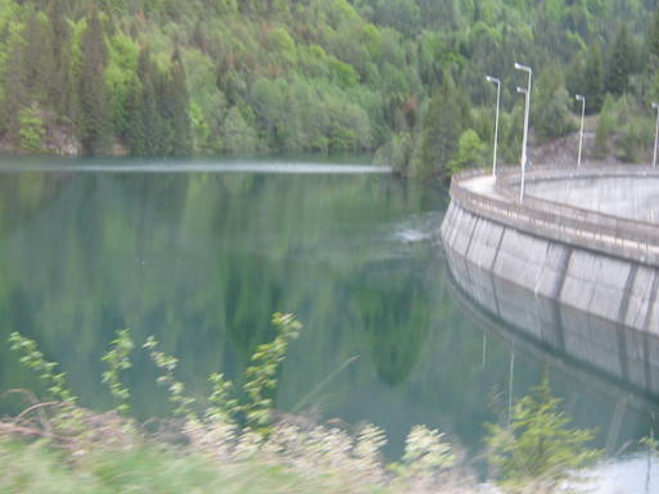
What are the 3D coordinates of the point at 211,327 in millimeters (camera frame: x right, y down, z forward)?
(-3949, 2704, 32830)

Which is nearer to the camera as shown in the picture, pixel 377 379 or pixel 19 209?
pixel 377 379

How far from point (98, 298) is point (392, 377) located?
1375 centimetres

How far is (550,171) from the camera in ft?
227

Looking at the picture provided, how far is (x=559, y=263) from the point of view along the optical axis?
3766cm

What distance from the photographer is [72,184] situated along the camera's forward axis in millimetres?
79196

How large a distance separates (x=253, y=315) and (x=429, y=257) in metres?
16.8

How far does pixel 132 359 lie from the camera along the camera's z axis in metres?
27.1

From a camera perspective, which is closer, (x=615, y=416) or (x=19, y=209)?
(x=615, y=416)

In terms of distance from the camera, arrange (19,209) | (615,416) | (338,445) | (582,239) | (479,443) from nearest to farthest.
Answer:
(338,445)
(479,443)
(615,416)
(582,239)
(19,209)

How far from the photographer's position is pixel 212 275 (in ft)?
139

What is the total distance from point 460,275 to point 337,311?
1013 centimetres

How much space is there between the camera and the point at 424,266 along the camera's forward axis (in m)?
47.2

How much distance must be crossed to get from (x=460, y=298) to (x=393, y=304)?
3.20m

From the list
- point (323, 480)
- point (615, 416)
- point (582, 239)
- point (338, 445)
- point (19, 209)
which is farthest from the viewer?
point (19, 209)

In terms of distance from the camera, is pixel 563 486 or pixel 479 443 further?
pixel 479 443

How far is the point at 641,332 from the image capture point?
31.5m

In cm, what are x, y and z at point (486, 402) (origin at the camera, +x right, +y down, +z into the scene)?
(407, 404, 2556)

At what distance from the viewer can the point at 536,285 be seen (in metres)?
39.0

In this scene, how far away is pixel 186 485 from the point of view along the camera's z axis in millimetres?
7121

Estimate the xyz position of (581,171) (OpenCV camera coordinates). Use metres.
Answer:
(18.28, -5.50, 71.32)

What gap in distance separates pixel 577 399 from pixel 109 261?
24.7 meters

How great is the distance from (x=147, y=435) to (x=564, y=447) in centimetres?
655
